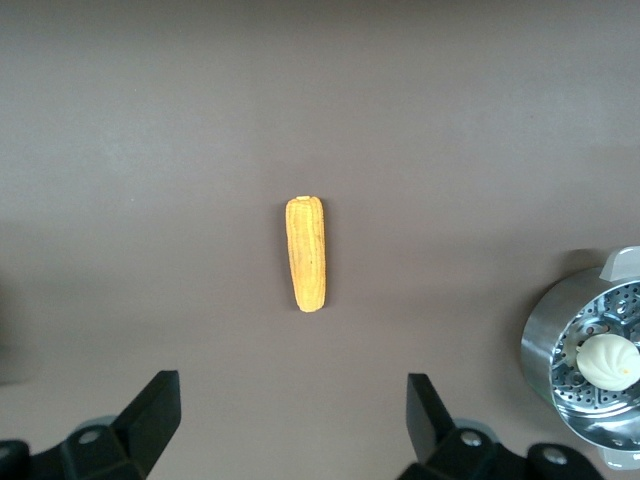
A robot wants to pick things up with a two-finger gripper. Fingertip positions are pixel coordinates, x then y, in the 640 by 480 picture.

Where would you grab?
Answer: [[283, 254], [331, 251]]

